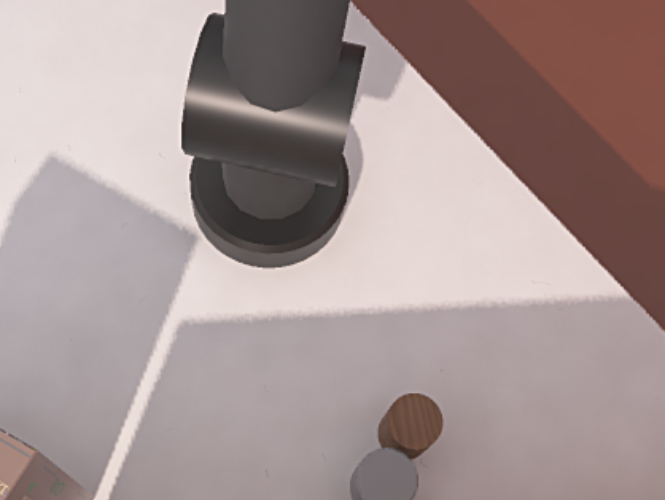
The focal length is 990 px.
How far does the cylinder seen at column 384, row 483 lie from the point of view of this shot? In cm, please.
Somewhere near 55.5 cm.
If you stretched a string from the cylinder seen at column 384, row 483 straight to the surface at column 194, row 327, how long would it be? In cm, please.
Looks like 15.2 cm.
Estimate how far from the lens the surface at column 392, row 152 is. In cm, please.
Maybe 66.6 cm.
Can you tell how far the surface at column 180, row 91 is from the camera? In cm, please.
Somewhere near 66.8 cm.
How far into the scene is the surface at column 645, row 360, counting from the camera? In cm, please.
The depth is 63.1 cm.
